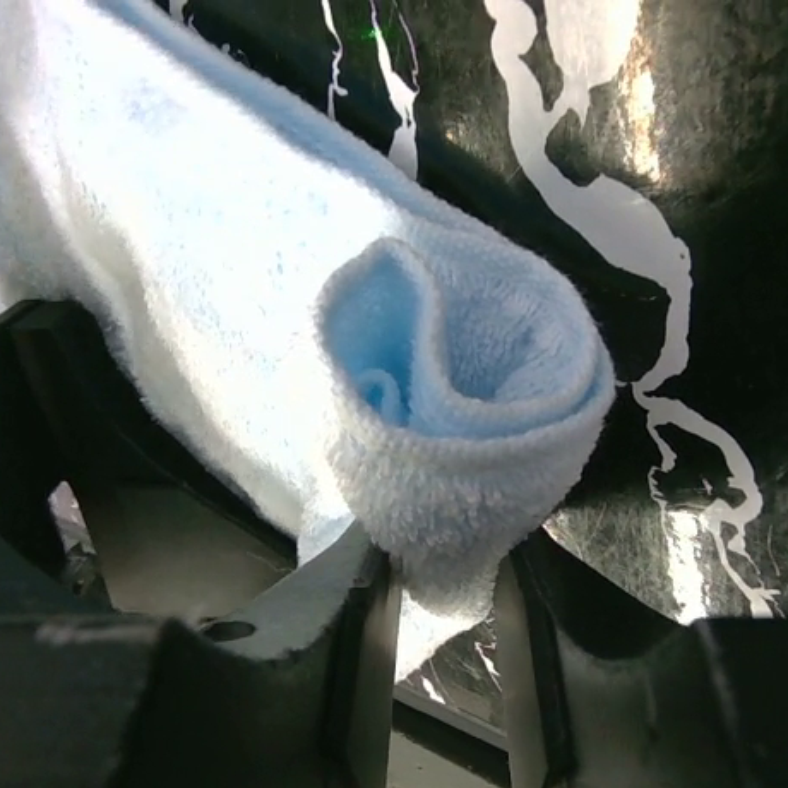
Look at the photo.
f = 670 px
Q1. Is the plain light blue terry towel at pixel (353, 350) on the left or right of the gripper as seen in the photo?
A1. It's left for the plain light blue terry towel.

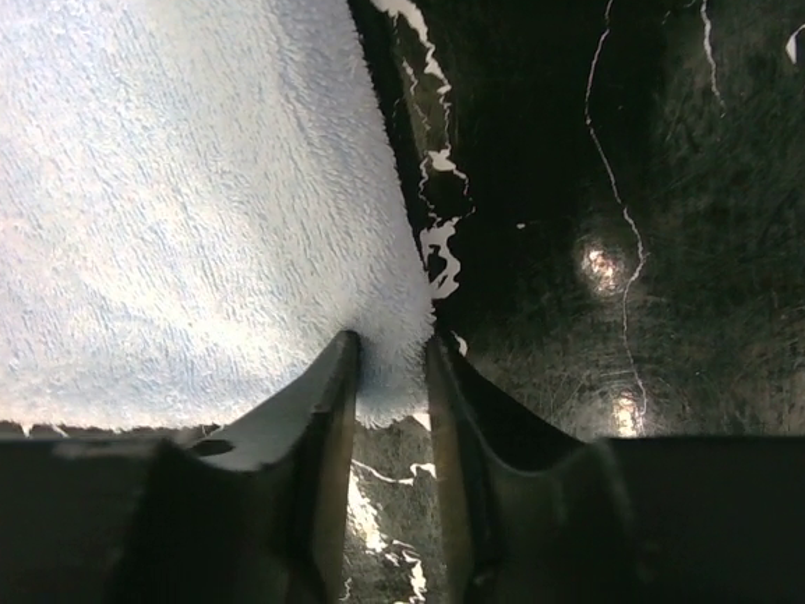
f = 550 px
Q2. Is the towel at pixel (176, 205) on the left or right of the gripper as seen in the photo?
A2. It's left for the towel.

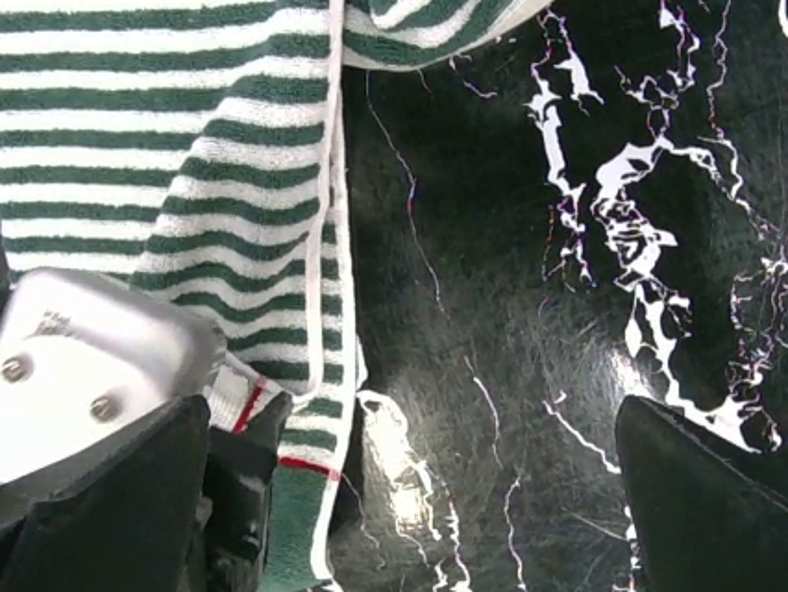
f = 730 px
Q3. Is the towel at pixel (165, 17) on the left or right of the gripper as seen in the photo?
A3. It's left for the towel.

